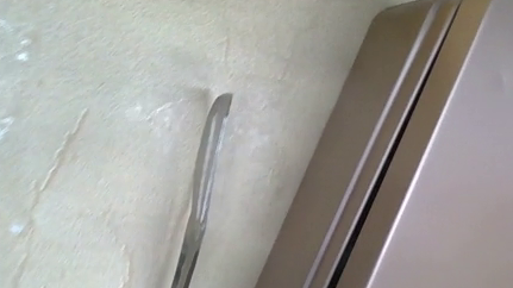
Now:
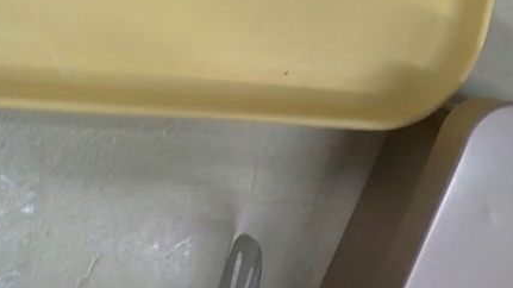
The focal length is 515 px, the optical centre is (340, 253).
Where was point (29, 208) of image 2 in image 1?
[23, 56]
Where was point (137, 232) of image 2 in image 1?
[121, 92]
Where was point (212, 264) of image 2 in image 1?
[191, 134]
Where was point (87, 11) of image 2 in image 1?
out of view
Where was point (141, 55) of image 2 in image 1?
out of view
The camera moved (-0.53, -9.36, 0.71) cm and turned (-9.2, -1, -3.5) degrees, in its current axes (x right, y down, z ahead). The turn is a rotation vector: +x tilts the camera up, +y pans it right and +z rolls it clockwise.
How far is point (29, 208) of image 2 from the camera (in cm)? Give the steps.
Match in image 1: (23, 56)
Lens distortion: small
Corrected for the turn = (23, 56) rotated by (9.2, 1, 3.5) degrees = (26, -64)
Parallax in y = -64 - 208 = -272 px
Pixels from centre = -64 - 253 = -317 px
Depth = (focal length * move down - pixels from centre * move ahead) / parallax = (515 * (-9.36) - (-317) * 0.71) / (-272) = (-4820.4 - (-225.07)) / (-272) = -4595.33 / (-272) = 16.9 cm
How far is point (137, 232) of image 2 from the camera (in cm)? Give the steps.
Match in image 1: (121, 92)
Lens distortion: small
Corrected for the turn = (121, 92) rotated by (9.2, 1, 3.5) degrees = (130, -17)
Parallax in y = -17 - 232 = -249 px
Pixels from centre = -17 - 253 = -270 px
Depth = (focal length * move down - pixels from centre * move ahead) / parallax = (515 * (-9.36) - (-270) * 0.71) / (-249) = (-4820.4 - (-191.7)) / (-249) = -4628.7 / (-249) = 18.6 cm
